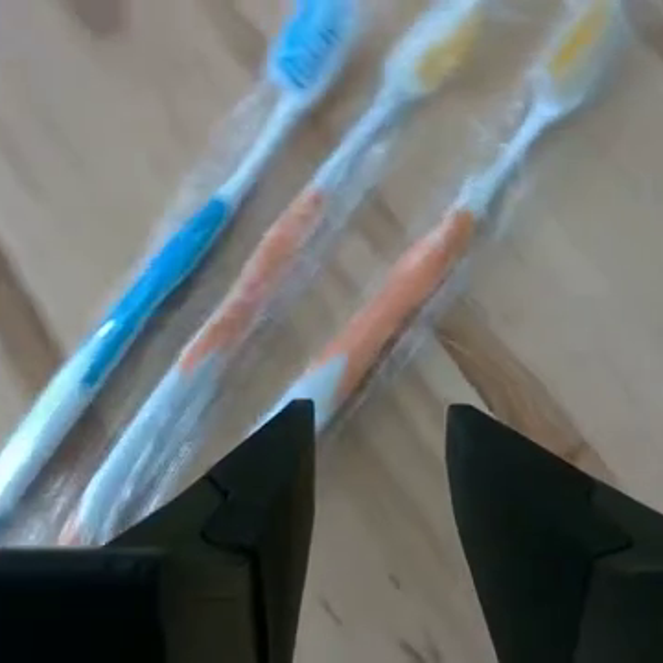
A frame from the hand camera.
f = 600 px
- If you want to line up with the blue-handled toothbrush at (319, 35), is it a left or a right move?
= left
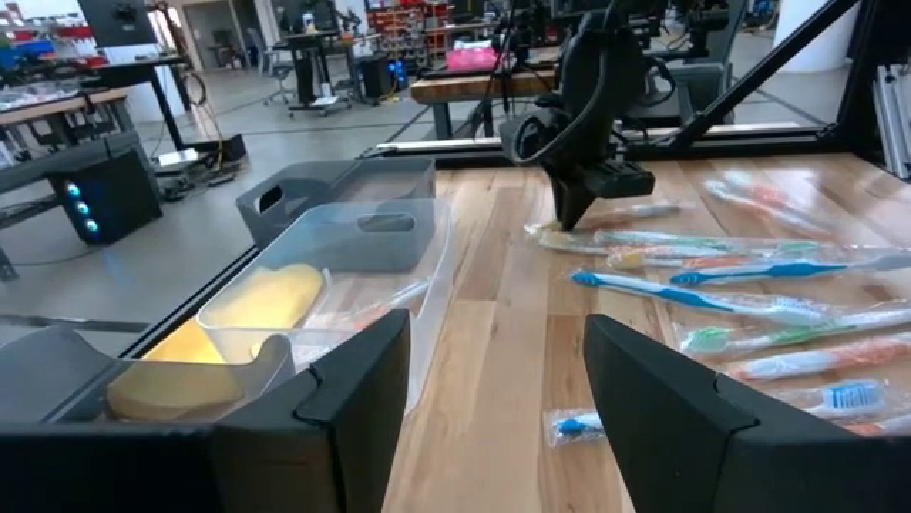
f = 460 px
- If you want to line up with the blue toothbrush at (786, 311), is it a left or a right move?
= right
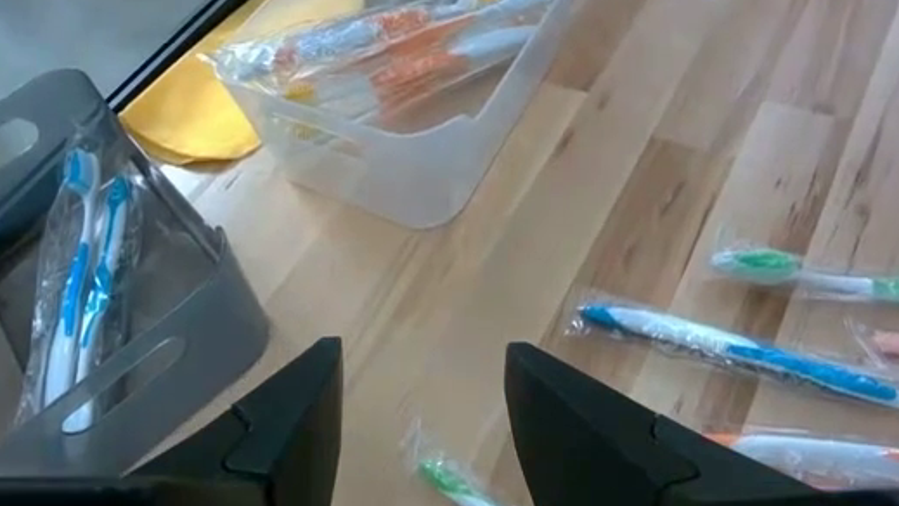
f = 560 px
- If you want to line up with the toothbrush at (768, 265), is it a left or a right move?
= right
